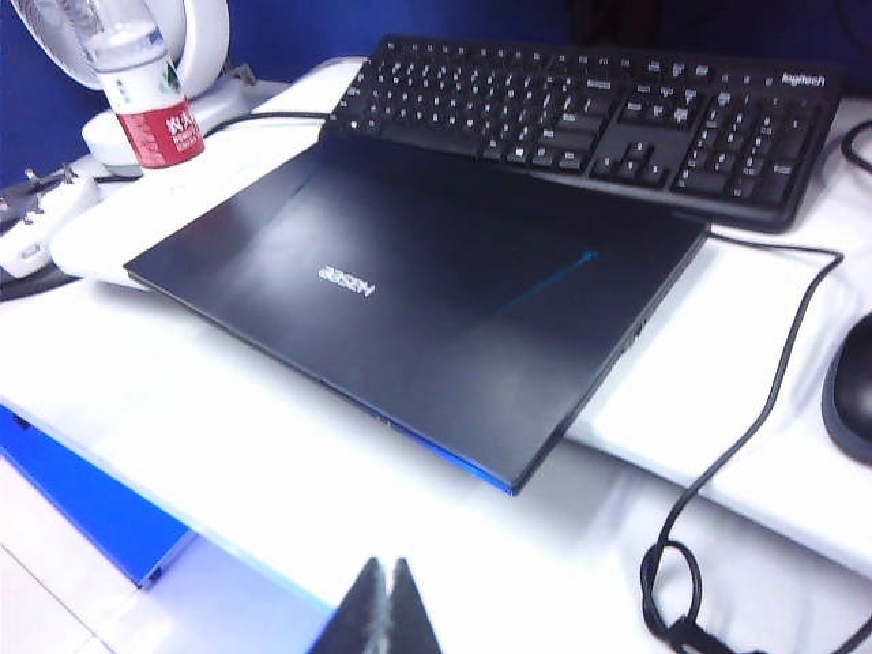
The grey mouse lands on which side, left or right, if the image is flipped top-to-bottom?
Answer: Right.
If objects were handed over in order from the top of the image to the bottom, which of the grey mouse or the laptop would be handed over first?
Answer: The laptop.
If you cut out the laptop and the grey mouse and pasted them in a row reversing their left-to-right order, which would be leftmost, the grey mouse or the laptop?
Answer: The grey mouse.
